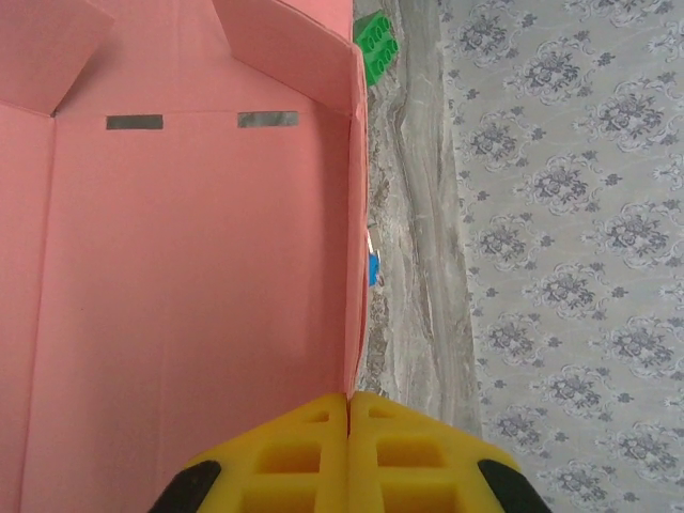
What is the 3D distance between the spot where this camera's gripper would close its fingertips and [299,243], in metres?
0.058

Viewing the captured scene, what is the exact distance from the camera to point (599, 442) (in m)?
0.464

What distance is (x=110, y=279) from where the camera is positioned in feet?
0.446

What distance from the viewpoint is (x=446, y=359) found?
1.356 feet

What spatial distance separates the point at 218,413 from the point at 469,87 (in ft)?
1.498

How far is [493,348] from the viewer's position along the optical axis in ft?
1.678

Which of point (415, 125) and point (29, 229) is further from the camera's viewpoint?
point (415, 125)

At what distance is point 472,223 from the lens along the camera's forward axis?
0.499 metres

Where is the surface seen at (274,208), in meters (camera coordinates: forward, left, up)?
(0.134, 0.022, 0.015)

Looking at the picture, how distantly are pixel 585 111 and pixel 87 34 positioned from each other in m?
0.443

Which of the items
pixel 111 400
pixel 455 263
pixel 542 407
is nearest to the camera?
pixel 111 400

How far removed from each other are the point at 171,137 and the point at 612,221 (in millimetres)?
437

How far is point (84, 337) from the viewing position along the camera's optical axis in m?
0.135

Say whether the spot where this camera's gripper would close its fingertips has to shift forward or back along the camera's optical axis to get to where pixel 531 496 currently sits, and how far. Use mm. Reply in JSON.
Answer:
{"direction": "back", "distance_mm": 39}

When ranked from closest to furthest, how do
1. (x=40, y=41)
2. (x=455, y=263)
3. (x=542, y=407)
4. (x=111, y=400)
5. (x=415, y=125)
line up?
1. (x=40, y=41)
2. (x=111, y=400)
3. (x=415, y=125)
4. (x=455, y=263)
5. (x=542, y=407)

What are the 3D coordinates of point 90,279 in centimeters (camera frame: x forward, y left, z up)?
(13.6, 8.3, -0.7)

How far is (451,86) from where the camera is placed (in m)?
0.482

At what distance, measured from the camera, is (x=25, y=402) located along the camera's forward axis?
13.0 centimetres

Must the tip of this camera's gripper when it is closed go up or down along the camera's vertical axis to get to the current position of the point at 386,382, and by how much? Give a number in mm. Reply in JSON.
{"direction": "down", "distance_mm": 59}

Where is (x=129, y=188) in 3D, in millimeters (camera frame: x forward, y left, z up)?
(137, 70, 23)

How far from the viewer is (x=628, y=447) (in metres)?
0.449

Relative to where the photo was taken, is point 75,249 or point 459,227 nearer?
point 75,249

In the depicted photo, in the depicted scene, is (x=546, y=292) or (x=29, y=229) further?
(x=546, y=292)

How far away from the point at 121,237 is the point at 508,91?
0.439 metres

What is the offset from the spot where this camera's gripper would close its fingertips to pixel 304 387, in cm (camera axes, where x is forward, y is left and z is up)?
(3.4, 1.3, -0.4)

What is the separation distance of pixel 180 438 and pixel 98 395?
3.0cm

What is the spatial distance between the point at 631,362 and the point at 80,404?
1.623 feet
